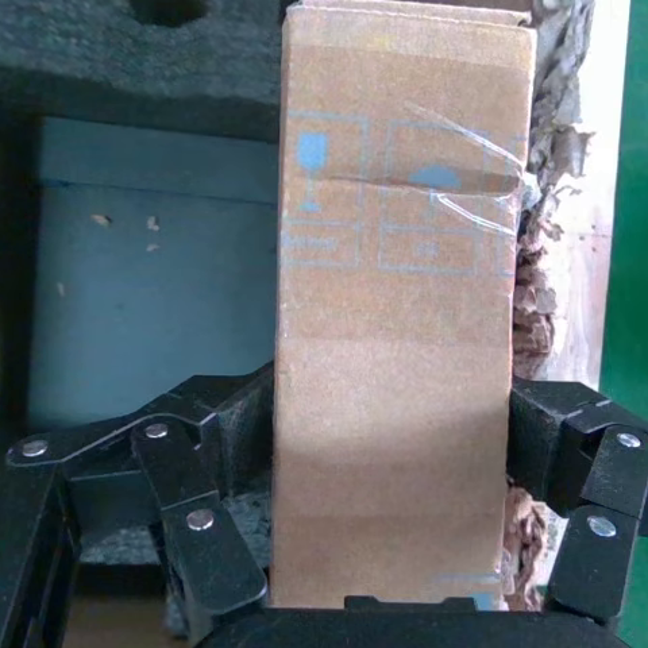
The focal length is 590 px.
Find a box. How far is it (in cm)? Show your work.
Location: (393, 338)
Endpoints: (277, 302), (510, 308)
Apparent size = sqrt((510 - 277)**2 + (308 - 302)**2) = 233 px
Real size ~ 5.0 cm
Depth = focal length * real size / apparent size = 590 * 5.0 / 233 = 12.7 cm
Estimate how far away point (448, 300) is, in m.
0.125
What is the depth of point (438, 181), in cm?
12.3
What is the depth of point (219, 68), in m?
0.317
